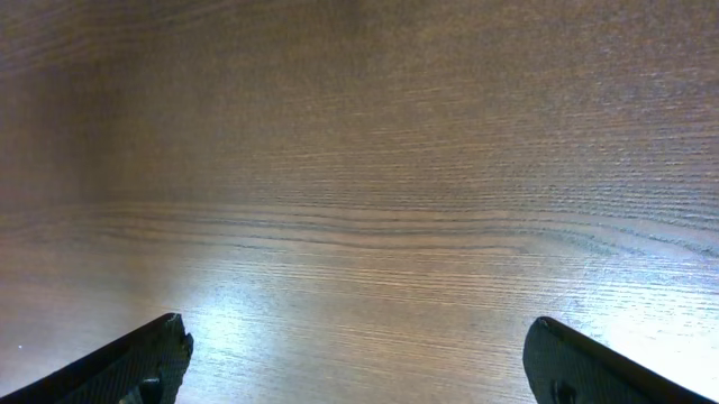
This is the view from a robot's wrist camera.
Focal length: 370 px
> If I'm looking through this camera, how far away is the point at (428, 152), in centimetres? Round it.
23
> If I'm looking through this camera, how far away is the point at (158, 159), in centimetres? Round it.
31
> If I'm looking through this camera, how far away is the point at (403, 132), in centimetres? Round it.
24
